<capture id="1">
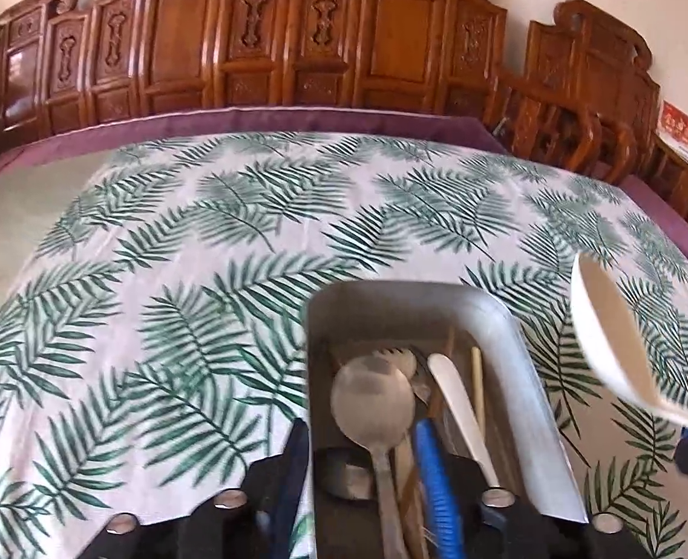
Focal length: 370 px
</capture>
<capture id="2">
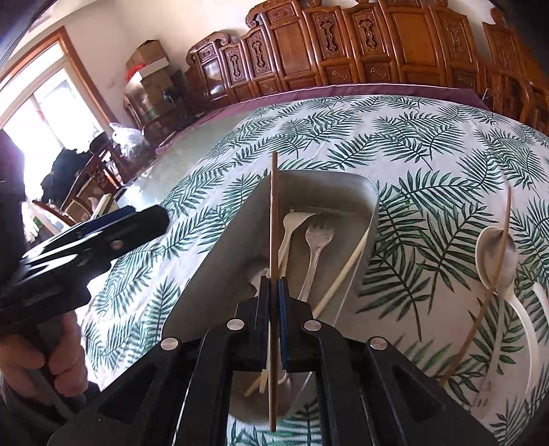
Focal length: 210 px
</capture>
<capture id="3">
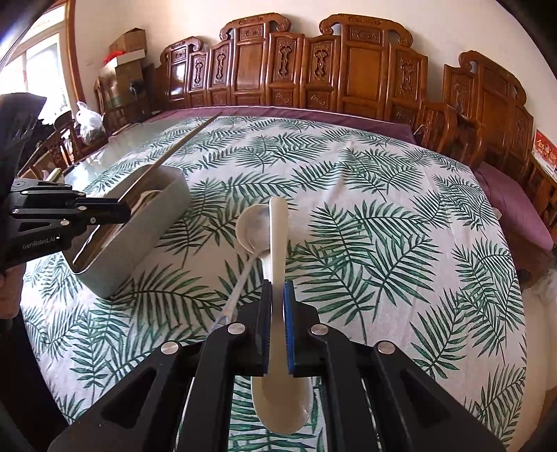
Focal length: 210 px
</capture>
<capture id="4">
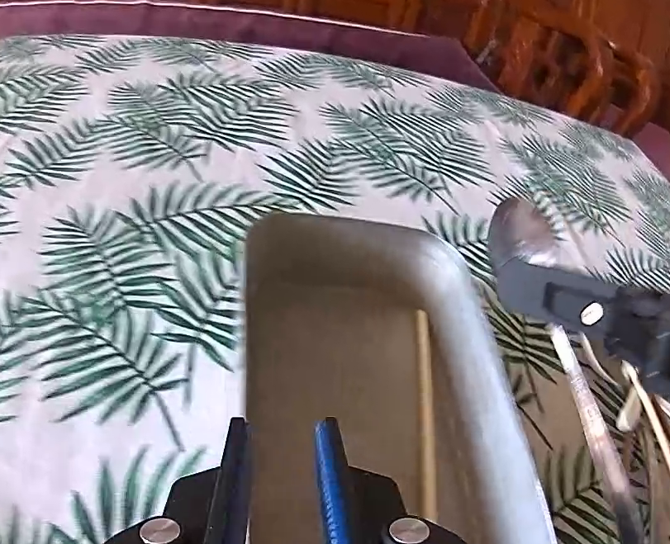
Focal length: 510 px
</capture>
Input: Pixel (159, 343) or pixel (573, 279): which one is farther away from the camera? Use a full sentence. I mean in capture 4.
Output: Comparing pixel (573, 279) and pixel (159, 343), the more distant object is pixel (159, 343).
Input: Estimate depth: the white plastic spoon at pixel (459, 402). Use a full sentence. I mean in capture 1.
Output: The white plastic spoon at pixel (459, 402) has a depth from the camera of 0.187 m.
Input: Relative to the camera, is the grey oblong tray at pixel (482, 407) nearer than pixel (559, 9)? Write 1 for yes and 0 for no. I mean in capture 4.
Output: 1
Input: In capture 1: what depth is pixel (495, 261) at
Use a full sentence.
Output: By my estimate, pixel (495, 261) is 0.340 m from the camera.
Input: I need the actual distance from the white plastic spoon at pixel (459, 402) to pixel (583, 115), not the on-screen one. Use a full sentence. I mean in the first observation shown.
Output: The distance separating the white plastic spoon at pixel (459, 402) and pixel (583, 115) is roughly 0.789 m.
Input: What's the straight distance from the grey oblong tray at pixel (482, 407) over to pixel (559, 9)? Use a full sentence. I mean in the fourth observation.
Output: As the crow flies, the grey oblong tray at pixel (482, 407) to pixel (559, 9) is 1.375 m.
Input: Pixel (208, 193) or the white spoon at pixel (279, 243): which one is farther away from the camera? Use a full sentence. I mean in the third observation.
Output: Of the pair pixel (208, 193) and the white spoon at pixel (279, 243), the one farther out is pixel (208, 193).
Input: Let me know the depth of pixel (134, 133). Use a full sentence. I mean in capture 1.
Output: Pixel (134, 133) sits 0.882 m from the camera.
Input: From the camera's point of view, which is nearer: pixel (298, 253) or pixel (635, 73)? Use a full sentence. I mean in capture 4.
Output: In the depth comparison of pixel (298, 253) and pixel (635, 73), the closer one is pixel (298, 253).
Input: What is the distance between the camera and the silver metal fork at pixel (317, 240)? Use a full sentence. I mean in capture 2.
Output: The distance between the camera and the silver metal fork at pixel (317, 240) comes out to 0.188 m.
